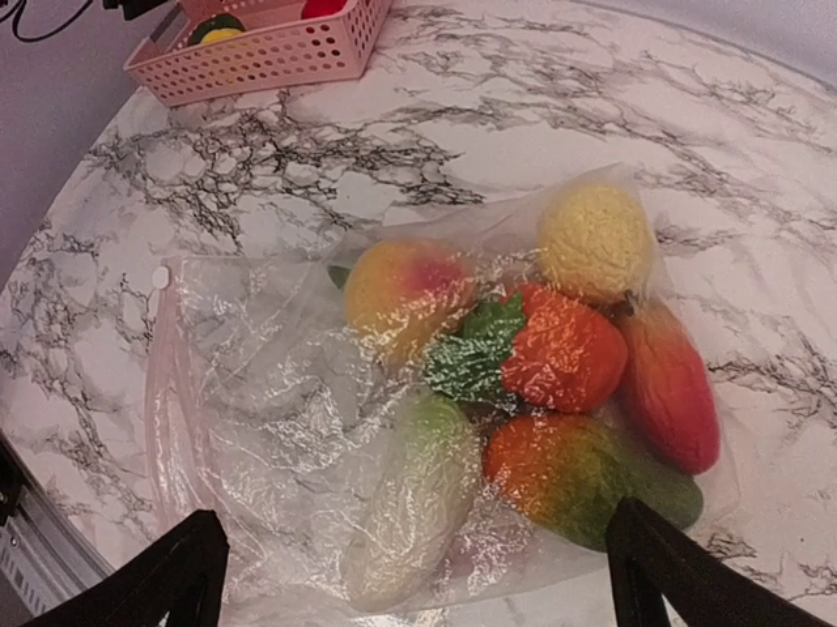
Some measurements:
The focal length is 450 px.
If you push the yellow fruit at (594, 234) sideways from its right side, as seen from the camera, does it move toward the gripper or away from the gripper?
toward the gripper
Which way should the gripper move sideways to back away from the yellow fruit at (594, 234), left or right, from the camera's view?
left
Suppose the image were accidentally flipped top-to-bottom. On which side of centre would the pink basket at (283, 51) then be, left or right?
left
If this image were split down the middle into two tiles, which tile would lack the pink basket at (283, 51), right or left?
right
